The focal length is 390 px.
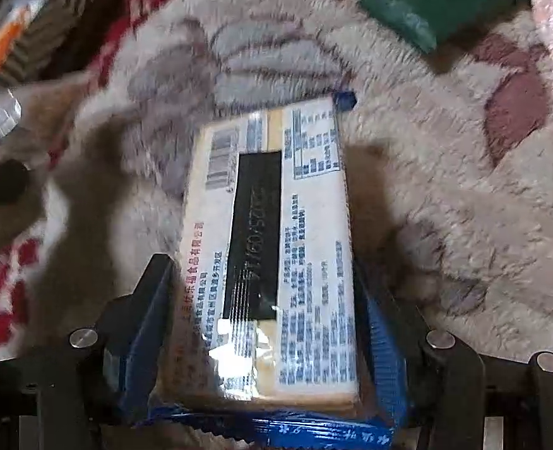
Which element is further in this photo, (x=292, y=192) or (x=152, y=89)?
(x=152, y=89)

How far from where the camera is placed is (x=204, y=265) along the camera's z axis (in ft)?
0.365

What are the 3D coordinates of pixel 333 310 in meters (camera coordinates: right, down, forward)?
(0.014, 0.022, 0.096)

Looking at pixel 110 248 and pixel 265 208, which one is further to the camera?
pixel 110 248

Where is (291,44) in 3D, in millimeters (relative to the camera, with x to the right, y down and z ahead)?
(8, -92, 185)

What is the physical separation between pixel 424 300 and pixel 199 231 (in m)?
0.087

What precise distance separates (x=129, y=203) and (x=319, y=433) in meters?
0.144

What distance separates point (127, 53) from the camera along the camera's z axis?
23.2cm

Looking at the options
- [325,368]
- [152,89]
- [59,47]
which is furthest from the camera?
[59,47]

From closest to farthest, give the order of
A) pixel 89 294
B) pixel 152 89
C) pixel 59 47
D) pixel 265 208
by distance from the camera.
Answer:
pixel 265 208
pixel 89 294
pixel 152 89
pixel 59 47

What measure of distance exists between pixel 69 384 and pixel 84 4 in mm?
302

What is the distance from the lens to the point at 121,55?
0.234 metres

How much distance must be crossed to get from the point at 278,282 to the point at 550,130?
0.454 ft

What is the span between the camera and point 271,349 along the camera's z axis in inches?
3.74

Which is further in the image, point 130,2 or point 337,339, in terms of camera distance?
point 130,2

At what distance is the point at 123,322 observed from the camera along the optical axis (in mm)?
86

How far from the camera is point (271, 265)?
0.348ft

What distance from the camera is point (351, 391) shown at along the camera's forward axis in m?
0.086

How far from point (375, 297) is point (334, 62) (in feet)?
0.408

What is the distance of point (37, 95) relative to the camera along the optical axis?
15.7cm

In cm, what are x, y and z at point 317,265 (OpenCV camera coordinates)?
(1.1, 1.1, 10.3)

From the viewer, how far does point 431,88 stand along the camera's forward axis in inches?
6.31
